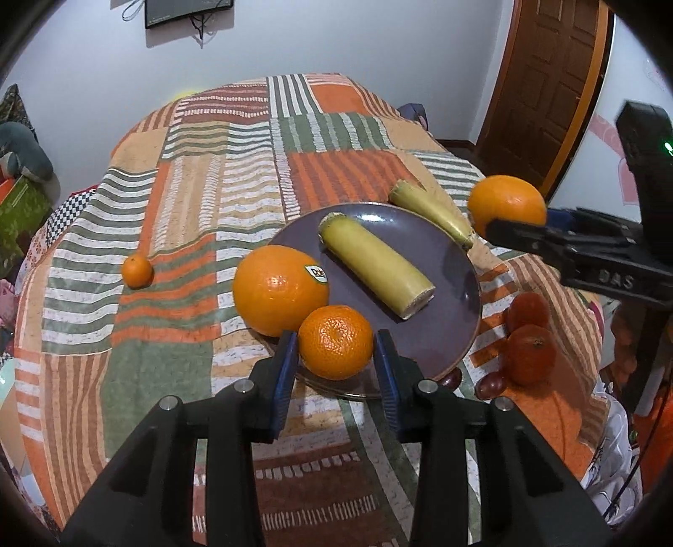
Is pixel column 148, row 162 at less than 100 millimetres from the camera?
no

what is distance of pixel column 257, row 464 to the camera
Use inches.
4.9 inches or so.

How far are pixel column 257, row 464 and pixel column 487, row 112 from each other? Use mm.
~2395 millimetres

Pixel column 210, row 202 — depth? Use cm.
Maybe 27.5 centimetres.

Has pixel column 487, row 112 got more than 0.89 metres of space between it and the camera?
yes

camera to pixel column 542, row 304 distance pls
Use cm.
It's 18.2 centimetres away.

